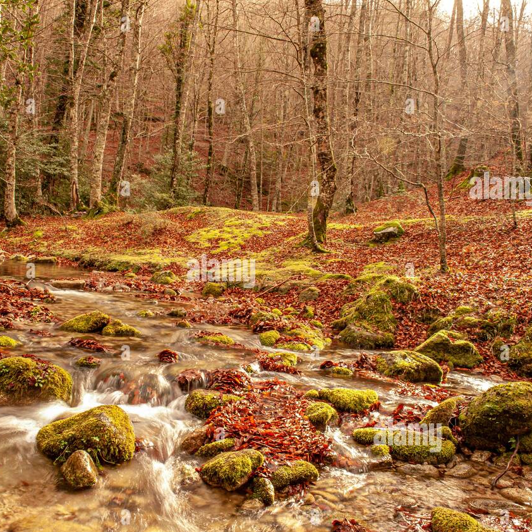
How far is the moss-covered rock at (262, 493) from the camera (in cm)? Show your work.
Opposite edges: (264, 476), (264, 506)
Real span ≈ 30.5 cm
Span in pixels = 506 - 476 = 30 px
Focal length ≈ 410 px
Depth = focal length · real span / span in pixels = 410 · 30.5 / 30 = 416.8 cm
